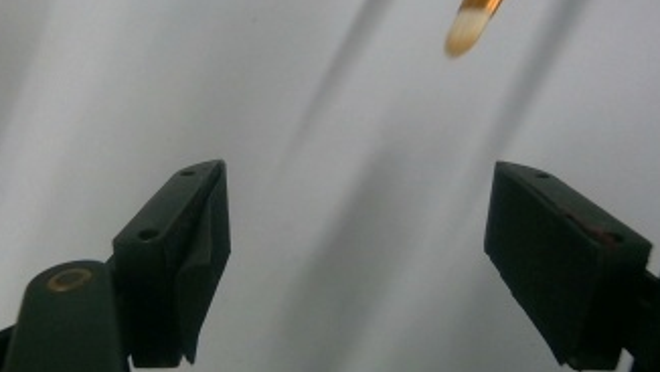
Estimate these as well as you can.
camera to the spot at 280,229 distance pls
164 millimeters

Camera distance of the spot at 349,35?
150 millimeters

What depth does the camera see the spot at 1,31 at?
158 millimeters

